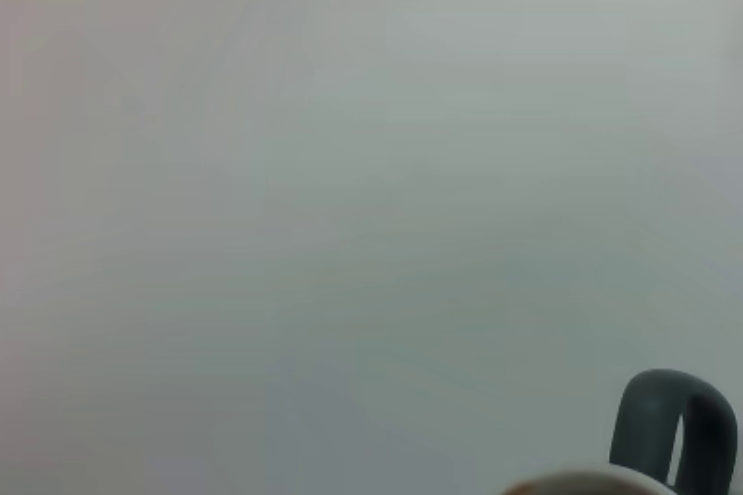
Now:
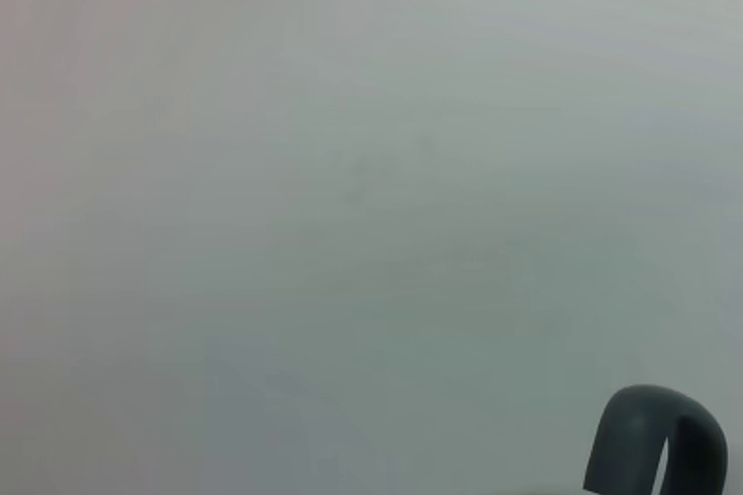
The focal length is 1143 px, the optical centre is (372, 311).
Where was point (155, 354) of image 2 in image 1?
[191, 386]
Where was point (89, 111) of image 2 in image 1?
[106, 167]
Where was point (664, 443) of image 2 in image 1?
[679, 419]
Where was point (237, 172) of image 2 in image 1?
[253, 211]
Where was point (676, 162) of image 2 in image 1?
[661, 168]
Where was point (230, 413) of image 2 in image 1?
[268, 434]
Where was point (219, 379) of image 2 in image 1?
[254, 403]
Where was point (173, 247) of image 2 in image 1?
[199, 285]
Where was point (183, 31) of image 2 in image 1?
[188, 84]
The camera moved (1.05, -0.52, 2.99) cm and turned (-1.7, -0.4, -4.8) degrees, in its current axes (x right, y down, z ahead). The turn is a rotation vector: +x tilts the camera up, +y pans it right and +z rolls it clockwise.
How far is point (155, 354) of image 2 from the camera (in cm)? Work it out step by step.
In image 1: (191, 386)
Lens distortion: small
Without the rotation = (191, 386) rotated by (1.7, 0.4, 4.8) degrees = (195, 337)
Shift in x = 195 - 155 = 40 px
Pixels from centre = 195 - 372 = -177 px
Depth = (focal length × move right - pixels from centre × move ahead) / shift = (1143 × 1.05 - (-177) × 2.99) / 40 = (1200.15 - (-529.23)) / 40 = 1729.38 / 40 = 43.2 cm
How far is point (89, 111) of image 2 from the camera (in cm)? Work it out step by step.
In image 1: (106, 167)
Lens distortion: small
Without the rotation = (106, 167) rotated by (1.7, 0.4, 4.8) degrees = (128, 111)
Shift in x = 128 - 89 = 39 px
Pixels from centre = 128 - 372 = -244 px
Depth = (focal length × move right - pixels from centre × move ahead) / shift = (1143 × 1.05 - (-244) × 2.99) / 39 = (1200.15 - (-729.56)) / 39 = 1929.71 / 39 = 49.5 cm
